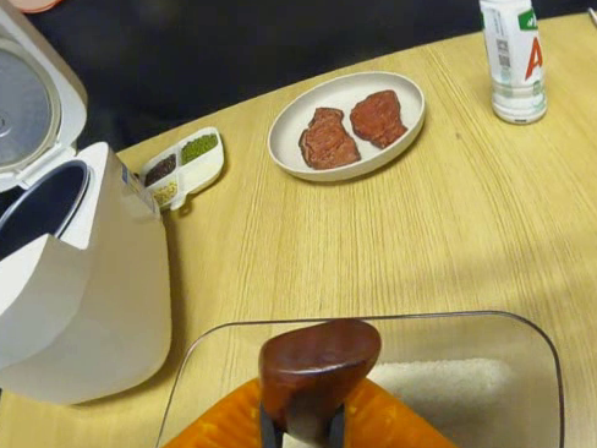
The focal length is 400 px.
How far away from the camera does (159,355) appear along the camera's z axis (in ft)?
1.028

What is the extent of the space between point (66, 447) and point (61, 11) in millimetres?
781

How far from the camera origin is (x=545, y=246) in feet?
0.889

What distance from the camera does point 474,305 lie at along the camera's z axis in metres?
0.269

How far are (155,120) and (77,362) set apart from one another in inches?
25.51

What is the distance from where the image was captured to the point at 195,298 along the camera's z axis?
402mm

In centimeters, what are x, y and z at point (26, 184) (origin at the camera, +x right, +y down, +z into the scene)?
(-36.3, -5.4, 43.1)

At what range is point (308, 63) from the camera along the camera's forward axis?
660 millimetres

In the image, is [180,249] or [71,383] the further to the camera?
[180,249]

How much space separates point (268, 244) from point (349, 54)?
45.2 centimetres

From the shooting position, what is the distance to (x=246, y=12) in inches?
22.65

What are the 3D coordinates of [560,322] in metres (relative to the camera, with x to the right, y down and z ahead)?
(0.184, 0.082, 0.225)

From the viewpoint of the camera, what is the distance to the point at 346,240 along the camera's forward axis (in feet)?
1.210

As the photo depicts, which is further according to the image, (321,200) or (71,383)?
(321,200)

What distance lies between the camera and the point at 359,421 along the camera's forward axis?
0.102 meters

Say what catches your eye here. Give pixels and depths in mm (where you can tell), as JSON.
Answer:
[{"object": "wooden table", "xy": [492, 217], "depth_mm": 313}, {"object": "clear rice container", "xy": [492, 364]}, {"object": "small condiment dish", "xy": [184, 165], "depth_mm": 581}, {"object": "rice cooker", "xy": [64, 302], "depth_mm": 233}, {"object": "white bottle", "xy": [513, 44], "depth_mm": 286}, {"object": "dark wooden spoon", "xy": [318, 360], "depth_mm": 89}]

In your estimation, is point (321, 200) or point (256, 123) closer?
point (321, 200)

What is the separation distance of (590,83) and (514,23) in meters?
0.182
